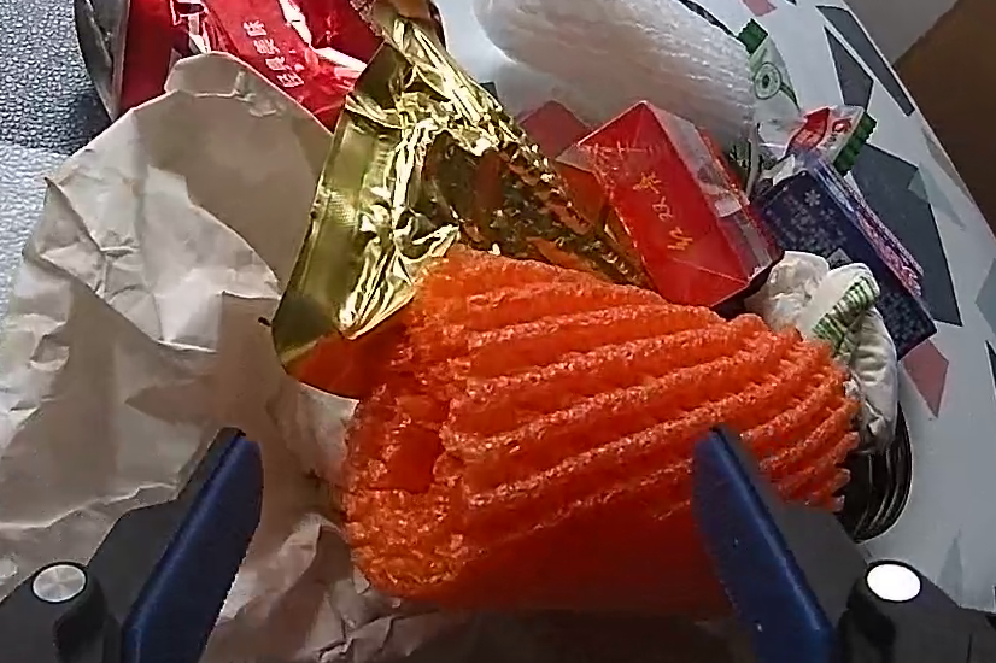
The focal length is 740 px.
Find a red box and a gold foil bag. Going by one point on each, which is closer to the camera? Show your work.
Red box: at (689, 218), depth ≈ 19.3 cm
Gold foil bag: at (427, 170), depth ≈ 15.6 cm
Depths: 15.6 < 19.3
Closer: gold foil bag
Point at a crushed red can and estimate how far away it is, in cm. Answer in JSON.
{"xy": [286, 6], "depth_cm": 20.5}
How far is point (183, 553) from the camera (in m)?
0.081
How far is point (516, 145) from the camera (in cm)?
17.9
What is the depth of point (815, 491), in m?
0.147
